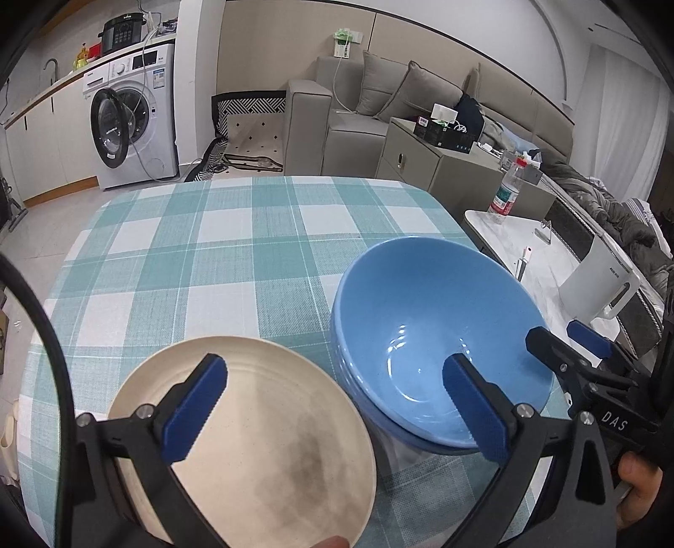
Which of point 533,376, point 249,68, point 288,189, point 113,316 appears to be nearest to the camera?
point 533,376

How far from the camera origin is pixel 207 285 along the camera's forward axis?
10.42 inches

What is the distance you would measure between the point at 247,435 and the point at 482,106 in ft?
7.959

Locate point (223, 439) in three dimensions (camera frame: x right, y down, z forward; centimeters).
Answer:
(-8.6, 12.3, 15.9)

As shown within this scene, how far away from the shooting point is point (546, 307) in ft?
1.544

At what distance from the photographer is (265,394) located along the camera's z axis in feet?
0.622

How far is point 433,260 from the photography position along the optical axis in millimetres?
211

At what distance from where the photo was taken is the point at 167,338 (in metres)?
0.212

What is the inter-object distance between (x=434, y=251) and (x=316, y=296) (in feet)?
0.438

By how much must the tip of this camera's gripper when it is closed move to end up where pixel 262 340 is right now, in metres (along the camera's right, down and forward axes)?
(-0.057, 0.012, 0.062)

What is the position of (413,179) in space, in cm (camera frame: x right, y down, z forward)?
(27.0, -34.7, 81.5)

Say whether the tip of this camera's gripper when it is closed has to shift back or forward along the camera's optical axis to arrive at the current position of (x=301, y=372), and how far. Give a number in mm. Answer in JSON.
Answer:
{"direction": "forward", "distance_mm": 59}

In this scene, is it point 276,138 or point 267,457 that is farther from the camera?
point 276,138

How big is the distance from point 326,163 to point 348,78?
0.773 metres

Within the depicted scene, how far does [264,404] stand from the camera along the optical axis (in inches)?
7.26

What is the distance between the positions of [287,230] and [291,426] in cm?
25.2

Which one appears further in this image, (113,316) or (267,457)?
(113,316)

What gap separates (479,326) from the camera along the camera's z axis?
0.666 ft

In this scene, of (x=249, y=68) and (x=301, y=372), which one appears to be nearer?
(x=301, y=372)

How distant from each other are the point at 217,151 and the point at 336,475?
73.66 inches

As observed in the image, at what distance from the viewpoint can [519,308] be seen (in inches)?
7.02

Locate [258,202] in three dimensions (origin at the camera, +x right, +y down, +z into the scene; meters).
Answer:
(-0.121, -0.122, 0.385)

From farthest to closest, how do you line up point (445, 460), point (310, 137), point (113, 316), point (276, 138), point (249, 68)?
point (276, 138) → point (249, 68) → point (310, 137) → point (113, 316) → point (445, 460)

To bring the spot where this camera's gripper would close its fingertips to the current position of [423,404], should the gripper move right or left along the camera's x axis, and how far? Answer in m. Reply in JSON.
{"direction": "right", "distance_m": 0.071}

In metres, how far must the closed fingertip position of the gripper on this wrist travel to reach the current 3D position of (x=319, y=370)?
0.059

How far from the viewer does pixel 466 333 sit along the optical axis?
209mm

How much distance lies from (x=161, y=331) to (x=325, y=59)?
5.979 ft
